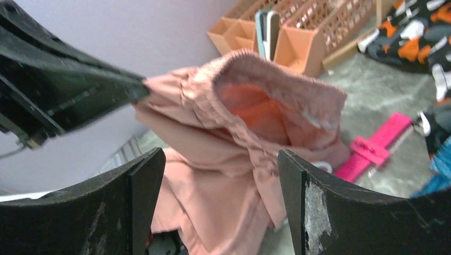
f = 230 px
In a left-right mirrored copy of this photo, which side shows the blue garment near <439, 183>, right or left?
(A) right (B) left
B
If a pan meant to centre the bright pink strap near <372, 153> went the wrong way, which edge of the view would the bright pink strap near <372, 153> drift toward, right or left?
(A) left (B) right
B
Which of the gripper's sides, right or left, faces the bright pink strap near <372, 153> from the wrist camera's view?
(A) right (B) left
A
